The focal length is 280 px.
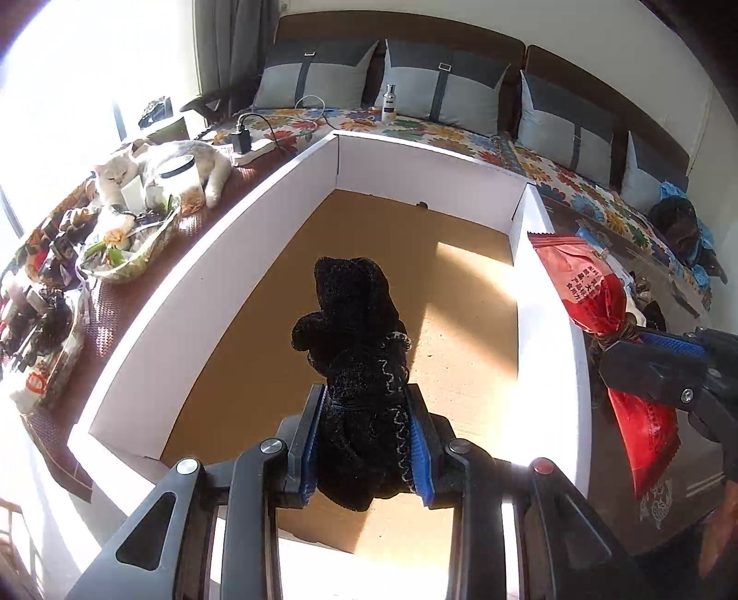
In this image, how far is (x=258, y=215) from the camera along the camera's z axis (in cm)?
25.7

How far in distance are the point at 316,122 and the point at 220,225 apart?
37.61 inches

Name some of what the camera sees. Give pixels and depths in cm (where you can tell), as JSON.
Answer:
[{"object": "red packet", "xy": [586, 286]}, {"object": "basket", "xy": [129, 240], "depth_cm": 37.7}, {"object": "sofa", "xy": [461, 97], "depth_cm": 87.8}, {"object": "cat", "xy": [158, 159], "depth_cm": 51.8}, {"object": "large white-walled box", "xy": [194, 296], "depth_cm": 20.1}]

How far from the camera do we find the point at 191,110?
32.55 inches

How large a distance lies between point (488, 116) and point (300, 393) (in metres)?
1.318

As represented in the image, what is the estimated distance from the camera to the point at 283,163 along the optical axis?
65.0 centimetres

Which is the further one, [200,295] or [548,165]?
[548,165]

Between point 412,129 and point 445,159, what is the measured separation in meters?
0.753

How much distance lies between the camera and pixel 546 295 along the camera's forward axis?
224mm

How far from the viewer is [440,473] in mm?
70

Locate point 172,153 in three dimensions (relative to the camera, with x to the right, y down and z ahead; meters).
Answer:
(-0.499, -0.439, 0.528)

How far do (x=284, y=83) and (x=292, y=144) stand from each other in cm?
60.0

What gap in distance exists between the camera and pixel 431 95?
2.973ft

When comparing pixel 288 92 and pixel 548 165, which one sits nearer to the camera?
pixel 548 165

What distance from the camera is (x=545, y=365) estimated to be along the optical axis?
0.196m

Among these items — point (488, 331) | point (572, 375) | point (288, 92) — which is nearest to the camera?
point (572, 375)

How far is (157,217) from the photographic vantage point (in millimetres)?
421

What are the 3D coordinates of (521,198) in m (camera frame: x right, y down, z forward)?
(0.230, -0.174, 0.334)
